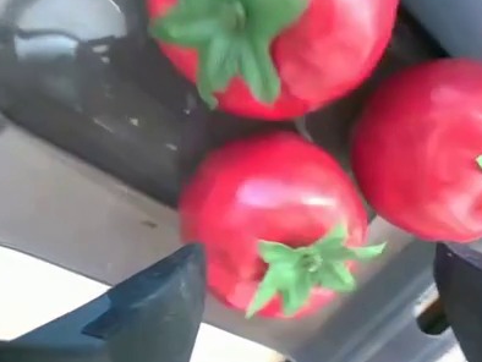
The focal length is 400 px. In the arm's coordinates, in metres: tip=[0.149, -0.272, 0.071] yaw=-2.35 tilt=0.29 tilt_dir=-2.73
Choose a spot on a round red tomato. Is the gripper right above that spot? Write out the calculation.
Round red tomato: at (272, 209)
Where the gripper would land: (300, 211)
Gap right in the image ≈ -0.009 m
Gap up in the image ≈ 0.001 m
Image right, in the arm's axes = (cos(yaw), sin(yaw)) = (cos(-2.35), sin(-2.35)) = (-0.703, -0.711)
Image up, in the arm's axes = (-sin(yaw), cos(yaw)) = (0.711, -0.703)
Move = gap right * image right + gap up * image up = -0.009 * (-0.703, -0.711) + 0.001 * (0.711, -0.703) = (0.007, 0.006) m
Goal = tip + move = (0.149, -0.272) + (0.007, 0.006) = (0.156, -0.266) m
Distance to move = sqrt(0.007^2 + 0.006^2) = 0.009 m
Lined up (within 0.02 m)? 0.009 < 0.02, so yes
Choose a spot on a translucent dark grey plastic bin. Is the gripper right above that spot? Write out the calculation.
Translucent dark grey plastic bin: at (56, 132)
Where the gripper would land: (300, 211)
Gap right in the image ≈ -0.083 m
Gap up in the image ≈ 0.017 m
Image right, in the arm's axes = (cos(yaw), sin(yaw)) = (cos(-2.35), sin(-2.35)) = (-0.703, -0.711)
Image up, in the arm's axes = (-sin(yaw), cos(yaw)) = (0.711, -0.703)
Move = gap right * image right + gap up * image up = -0.083 * (-0.703, -0.711) + 0.017 * (0.711, -0.703) = (0.070, 0.047) m
Goal = tip + move = (0.149, -0.272) + (0.070, 0.047) = (0.219, -0.225) m
Distance to move = sqrt(0.070^2 + 0.047^2) = 0.084 m
Lined up (within 0.02 m)? 0.084 >= 0.02, so no
